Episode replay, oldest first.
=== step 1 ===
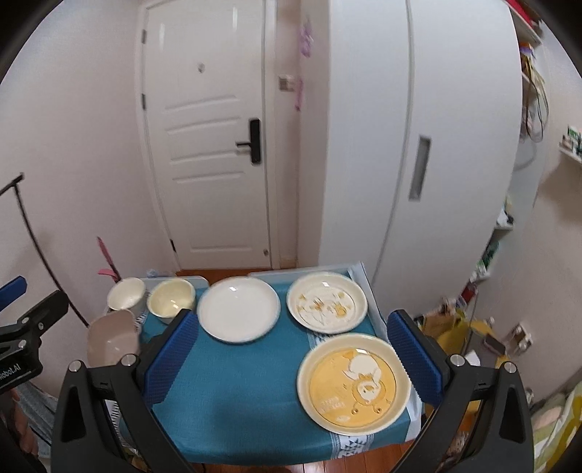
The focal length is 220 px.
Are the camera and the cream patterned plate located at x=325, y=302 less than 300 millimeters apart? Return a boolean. false
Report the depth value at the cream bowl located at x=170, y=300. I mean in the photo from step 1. 499 millimeters
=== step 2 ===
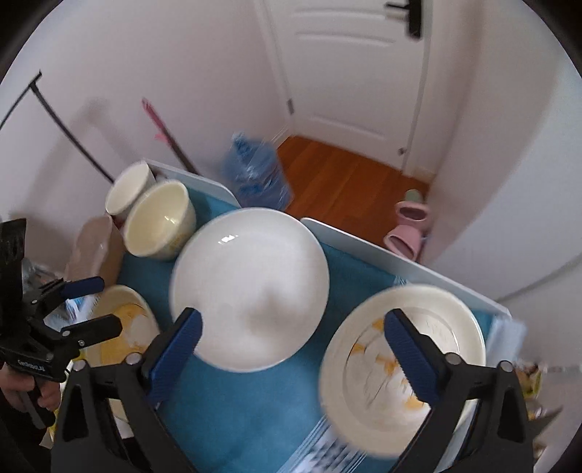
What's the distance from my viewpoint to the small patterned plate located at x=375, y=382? 184 millimeters
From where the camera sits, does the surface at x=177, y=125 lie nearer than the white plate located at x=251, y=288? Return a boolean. false
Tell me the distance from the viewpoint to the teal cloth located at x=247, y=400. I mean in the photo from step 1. 337 millimeters
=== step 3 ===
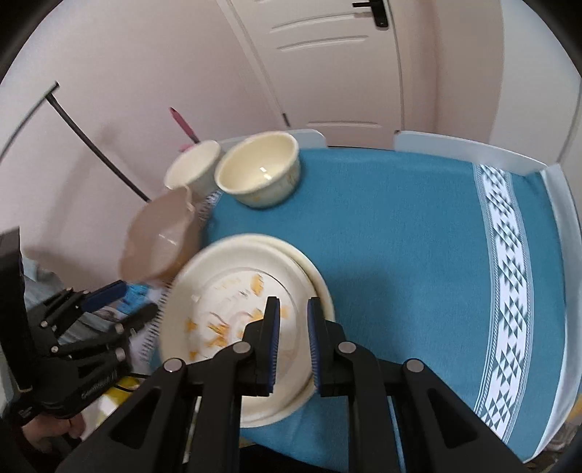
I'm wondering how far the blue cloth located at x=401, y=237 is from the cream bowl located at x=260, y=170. 223 millimeters
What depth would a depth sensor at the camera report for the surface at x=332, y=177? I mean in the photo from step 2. 1274 millimeters
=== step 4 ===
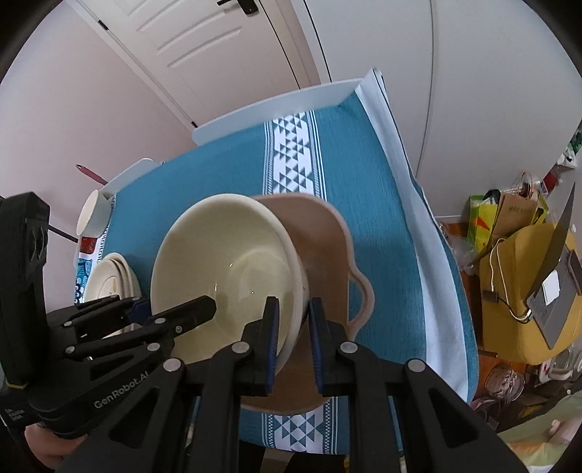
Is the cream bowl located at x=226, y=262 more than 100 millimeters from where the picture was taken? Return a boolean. true
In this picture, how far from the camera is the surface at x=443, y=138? 422 millimeters
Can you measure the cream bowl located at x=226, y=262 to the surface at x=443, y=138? 578 millimeters
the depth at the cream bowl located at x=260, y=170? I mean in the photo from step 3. 327 millimeters
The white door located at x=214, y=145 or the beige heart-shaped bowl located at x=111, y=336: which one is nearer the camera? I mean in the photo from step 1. the beige heart-shaped bowl
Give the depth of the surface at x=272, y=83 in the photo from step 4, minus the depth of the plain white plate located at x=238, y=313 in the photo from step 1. 575 millimeters
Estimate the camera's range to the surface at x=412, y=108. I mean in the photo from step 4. 366 millimeters
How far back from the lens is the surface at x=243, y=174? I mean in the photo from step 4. 270 millimeters
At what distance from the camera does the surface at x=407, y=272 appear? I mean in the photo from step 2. 212 millimeters
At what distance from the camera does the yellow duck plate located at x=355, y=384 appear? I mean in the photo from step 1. 346 millimeters
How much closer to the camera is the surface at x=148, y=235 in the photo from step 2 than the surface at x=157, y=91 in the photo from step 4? 703 millimeters
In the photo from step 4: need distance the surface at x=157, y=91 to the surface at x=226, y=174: 1395 millimeters
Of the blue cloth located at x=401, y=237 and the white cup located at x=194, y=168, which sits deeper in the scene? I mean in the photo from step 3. the white cup
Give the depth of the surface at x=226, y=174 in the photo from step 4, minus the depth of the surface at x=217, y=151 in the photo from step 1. -967 millimeters
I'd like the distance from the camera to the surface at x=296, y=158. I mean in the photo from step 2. 1394 millimeters
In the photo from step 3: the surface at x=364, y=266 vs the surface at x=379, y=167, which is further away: the surface at x=379, y=167
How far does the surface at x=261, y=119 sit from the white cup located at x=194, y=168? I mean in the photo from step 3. 1081 millimeters
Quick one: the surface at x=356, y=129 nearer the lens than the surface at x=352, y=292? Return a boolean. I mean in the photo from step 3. false
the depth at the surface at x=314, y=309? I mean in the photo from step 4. 104 millimeters
